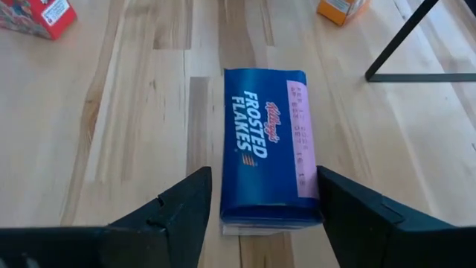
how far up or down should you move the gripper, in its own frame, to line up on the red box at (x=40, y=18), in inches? Move the gripper 3.2 in up.
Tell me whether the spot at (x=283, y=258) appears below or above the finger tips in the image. The spot at (x=283, y=258) appears below the finger tips in the image.
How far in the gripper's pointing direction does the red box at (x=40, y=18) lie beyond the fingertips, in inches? 6.9 in ahead.
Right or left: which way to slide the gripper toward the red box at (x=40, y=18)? From what I can see, left.
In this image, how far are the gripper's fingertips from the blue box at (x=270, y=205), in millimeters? It's 22 mm.
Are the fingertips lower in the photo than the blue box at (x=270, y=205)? No.
